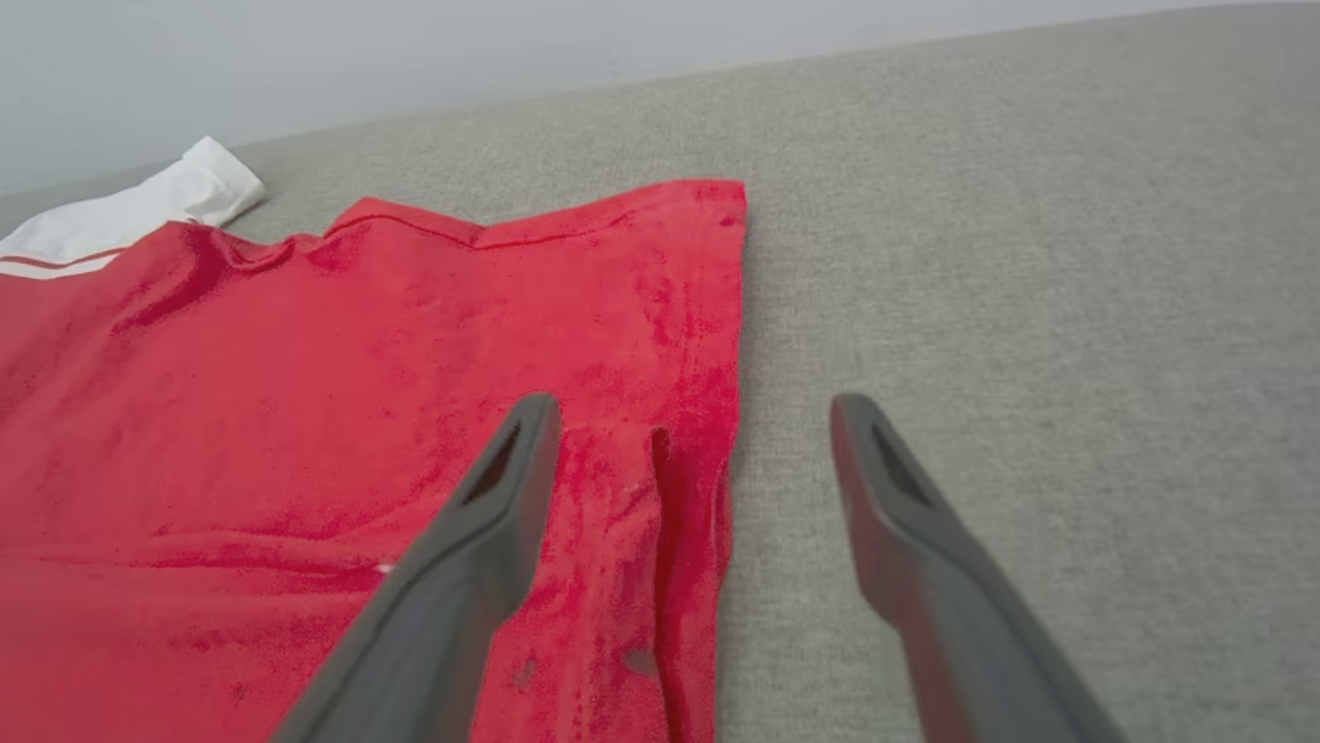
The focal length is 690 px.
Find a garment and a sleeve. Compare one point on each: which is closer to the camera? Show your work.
Garment: at (140, 439), depth ≈ 22.9 cm
Sleeve: at (203, 189), depth ≈ 32.5 cm
Depths: 22.9 < 32.5
Answer: garment
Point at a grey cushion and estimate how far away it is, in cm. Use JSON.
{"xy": [1174, 246], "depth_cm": 21.4}
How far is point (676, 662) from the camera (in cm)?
15.1
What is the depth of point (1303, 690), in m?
0.13
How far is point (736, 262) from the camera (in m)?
0.22
